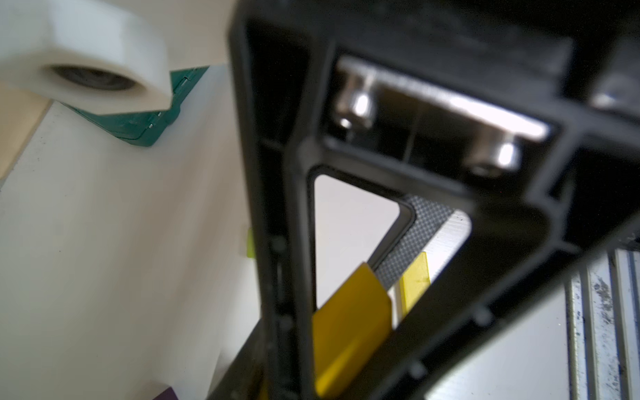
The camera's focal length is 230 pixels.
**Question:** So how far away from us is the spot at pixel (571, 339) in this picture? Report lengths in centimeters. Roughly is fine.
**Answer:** Looks like 24 cm.

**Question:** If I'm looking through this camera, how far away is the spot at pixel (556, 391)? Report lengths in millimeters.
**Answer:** It's roughly 229 mm from the lens.

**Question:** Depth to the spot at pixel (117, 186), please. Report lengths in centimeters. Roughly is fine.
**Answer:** 29 cm or so.

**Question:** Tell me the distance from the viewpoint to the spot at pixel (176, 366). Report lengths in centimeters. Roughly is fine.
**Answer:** The depth is 24 cm.

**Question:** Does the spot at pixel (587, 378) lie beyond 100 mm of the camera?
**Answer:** yep

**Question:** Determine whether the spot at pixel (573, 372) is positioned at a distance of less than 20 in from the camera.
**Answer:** yep

